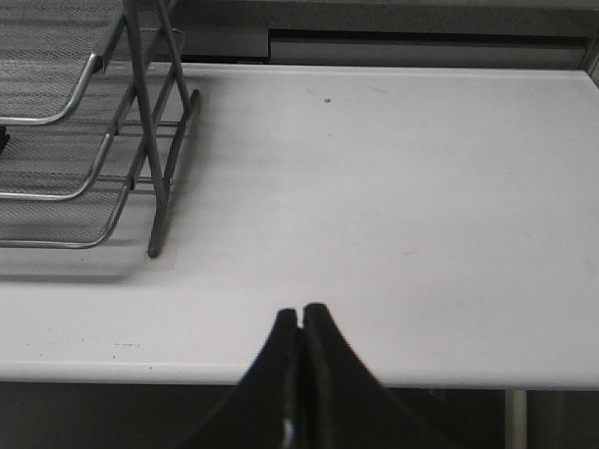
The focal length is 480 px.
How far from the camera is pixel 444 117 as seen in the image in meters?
0.62

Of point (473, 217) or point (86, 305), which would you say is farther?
point (473, 217)

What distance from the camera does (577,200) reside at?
1.716 ft

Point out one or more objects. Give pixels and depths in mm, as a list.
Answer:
- rack [45,116]: 330 mm

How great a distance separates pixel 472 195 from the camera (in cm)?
52.2

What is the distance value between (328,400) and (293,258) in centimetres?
38.3

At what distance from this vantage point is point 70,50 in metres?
0.40

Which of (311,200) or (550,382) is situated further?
(311,200)

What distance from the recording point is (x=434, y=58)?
686 mm

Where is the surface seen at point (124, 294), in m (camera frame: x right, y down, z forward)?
(-0.153, 0.061, 0.425)

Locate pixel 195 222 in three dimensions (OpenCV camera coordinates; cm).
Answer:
(-10.4, -0.3, 48.6)

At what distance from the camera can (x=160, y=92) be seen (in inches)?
20.36

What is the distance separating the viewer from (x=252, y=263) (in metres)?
0.45

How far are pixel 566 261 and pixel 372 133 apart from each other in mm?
252

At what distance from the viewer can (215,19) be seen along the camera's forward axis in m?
0.64

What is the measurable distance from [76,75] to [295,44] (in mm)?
370

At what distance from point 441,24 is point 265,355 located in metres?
0.65

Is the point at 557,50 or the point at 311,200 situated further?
the point at 557,50
